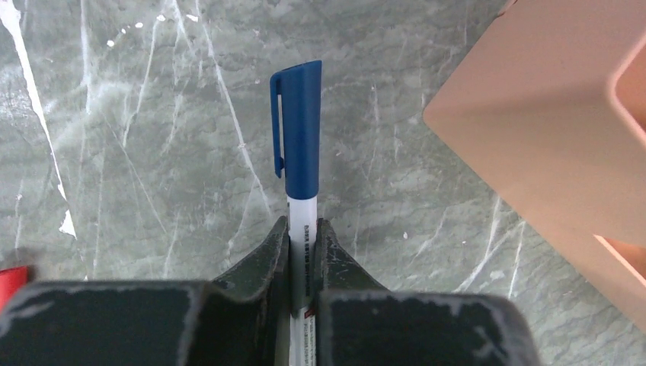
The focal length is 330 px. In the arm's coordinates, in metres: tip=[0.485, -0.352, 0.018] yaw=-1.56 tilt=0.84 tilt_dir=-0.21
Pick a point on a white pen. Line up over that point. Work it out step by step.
White pen: pixel (302, 210)
Going straight down, the gripper lands at: (306, 220)
Error right in the image ≈ -0.010 m
Error up in the image ≈ 0.012 m
Image right, in the arm's axes = (cos(yaw), sin(yaw)) = (cos(-1.56), sin(-1.56)) = (0.011, -1.000)
Image up, in the arm's axes = (-sin(yaw), cos(yaw)) = (1.000, 0.011)
Move = error right · image right + error up · image up = -0.010 · (0.011, -1.000) + 0.012 · (1.000, 0.011) = (0.012, 0.010) m
Goal = tip + move = (0.485, -0.352) + (0.012, 0.010) = (0.497, -0.342) m
Distance to move = √(0.012² + 0.010²) = 0.016 m
Already lined up (within 0.02 m)? 0.016 < 0.02, so yes
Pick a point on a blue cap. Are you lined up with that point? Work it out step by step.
Blue cap: pixel (302, 130)
Going straight down, the gripper lands at: (306, 220)
Error right in the image ≈ -0.012 m
Error up in the image ≈ 0.037 m
Image right, in the arm's axes = (cos(yaw), sin(yaw)) = (cos(-1.56), sin(-1.56)) = (0.011, -1.000)
Image up, in the arm's axes = (-sin(yaw), cos(yaw)) = (1.000, 0.011)
Move = error right · image right + error up · image up = -0.012 · (0.011, -1.000) + 0.037 · (1.000, 0.011) = (0.037, 0.012) m
Goal = tip + move = (0.485, -0.352) + (0.037, 0.012) = (0.522, -0.340) m
Distance to move = √(0.037² + 0.012²) = 0.039 m
Lined up (within 0.02 m)? 0.039 ≥ 0.02, so no
